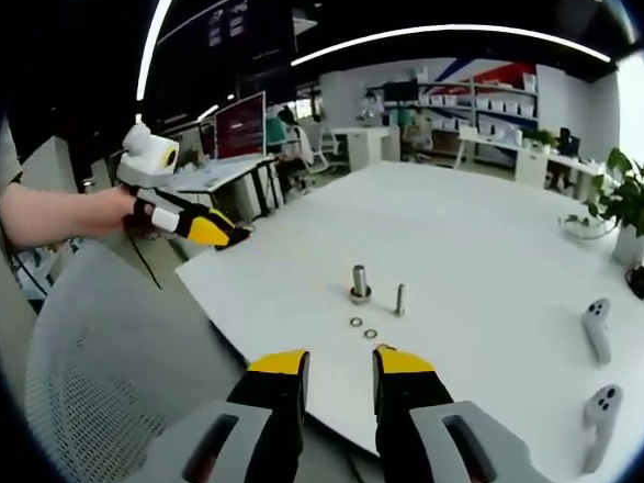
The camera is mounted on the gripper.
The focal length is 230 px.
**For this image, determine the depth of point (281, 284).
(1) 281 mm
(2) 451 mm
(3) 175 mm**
2

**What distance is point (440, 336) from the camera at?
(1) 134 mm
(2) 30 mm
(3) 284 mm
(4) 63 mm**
3

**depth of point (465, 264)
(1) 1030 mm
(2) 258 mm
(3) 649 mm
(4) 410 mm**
4

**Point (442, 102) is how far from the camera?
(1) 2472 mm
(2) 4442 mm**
2

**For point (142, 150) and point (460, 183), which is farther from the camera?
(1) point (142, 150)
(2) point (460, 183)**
2

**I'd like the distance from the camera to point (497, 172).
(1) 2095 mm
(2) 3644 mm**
2

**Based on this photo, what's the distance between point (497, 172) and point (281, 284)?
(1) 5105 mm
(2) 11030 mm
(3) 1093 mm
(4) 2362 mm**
1

